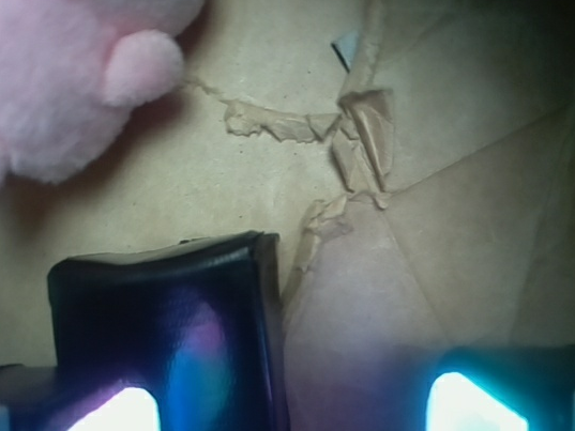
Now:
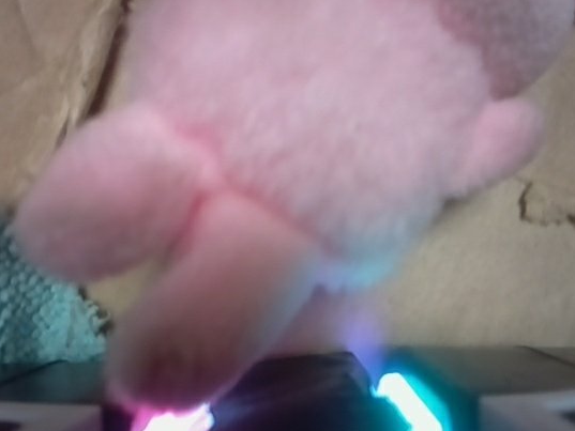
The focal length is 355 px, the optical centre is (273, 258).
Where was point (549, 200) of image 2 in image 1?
[245, 115]
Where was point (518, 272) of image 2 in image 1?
[228, 173]
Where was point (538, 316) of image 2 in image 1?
[247, 206]
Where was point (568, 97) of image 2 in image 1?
[264, 34]
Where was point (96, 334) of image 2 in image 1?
out of view
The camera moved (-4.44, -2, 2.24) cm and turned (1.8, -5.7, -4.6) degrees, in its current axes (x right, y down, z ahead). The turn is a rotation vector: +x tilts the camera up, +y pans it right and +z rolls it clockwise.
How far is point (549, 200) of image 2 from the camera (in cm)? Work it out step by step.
In image 1: (245, 115)
Lens distortion: too large to triangulate
Estimated depth ≈ 6.0 cm
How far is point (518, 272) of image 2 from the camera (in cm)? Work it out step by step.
In image 1: (228, 173)
Lens distortion: too large to triangulate
Estimated depth ≈ 6.1 cm
